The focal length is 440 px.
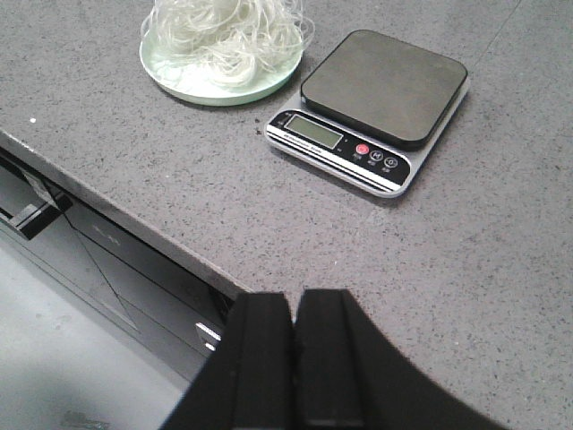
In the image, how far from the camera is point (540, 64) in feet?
1.73

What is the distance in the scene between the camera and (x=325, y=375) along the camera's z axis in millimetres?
82

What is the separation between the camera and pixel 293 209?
0.40 meters

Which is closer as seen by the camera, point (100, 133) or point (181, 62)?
point (100, 133)

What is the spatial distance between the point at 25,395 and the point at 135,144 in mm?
984

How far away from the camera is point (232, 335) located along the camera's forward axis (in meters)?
0.09

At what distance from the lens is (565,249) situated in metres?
0.38

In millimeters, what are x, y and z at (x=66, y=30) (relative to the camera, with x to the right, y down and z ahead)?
(-269, -216, 551)

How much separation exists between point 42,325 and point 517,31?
50.18 inches

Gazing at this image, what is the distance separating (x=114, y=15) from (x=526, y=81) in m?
0.51

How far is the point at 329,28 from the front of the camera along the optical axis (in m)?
0.56

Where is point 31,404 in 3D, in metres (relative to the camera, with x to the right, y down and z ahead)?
(-0.619, 0.490, 1.090)

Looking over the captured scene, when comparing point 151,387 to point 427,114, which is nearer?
point 427,114

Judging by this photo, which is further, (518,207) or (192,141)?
(192,141)

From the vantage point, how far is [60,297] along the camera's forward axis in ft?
4.12

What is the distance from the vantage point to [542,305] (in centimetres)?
34.6

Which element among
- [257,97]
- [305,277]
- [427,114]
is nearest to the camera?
[305,277]

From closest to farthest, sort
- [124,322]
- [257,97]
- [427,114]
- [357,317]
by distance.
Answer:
[357,317]
[427,114]
[257,97]
[124,322]

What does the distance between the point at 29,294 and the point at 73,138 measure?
1.02 metres

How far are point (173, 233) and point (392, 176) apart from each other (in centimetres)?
19.8

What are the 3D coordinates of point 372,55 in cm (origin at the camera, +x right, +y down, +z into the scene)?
(9.4, -15.8, 47.2)

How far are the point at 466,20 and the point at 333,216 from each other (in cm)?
36.8

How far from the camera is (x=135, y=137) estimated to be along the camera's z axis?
1.457 feet
